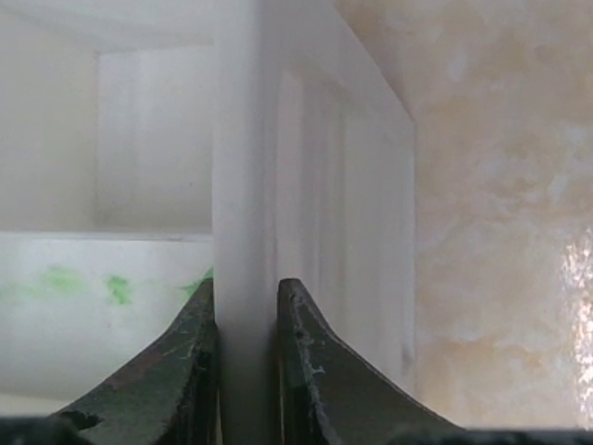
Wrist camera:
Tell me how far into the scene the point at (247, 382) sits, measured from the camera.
About 11.5 centimetres
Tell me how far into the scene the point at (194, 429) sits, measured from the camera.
About 6.9 centimetres
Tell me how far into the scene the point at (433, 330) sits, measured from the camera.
About 36.1 centimetres
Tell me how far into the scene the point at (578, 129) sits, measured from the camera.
About 34.1 centimetres
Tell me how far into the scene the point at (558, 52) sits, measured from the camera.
About 34.3 centimetres
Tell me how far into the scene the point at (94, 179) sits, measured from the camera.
About 19.7 centimetres
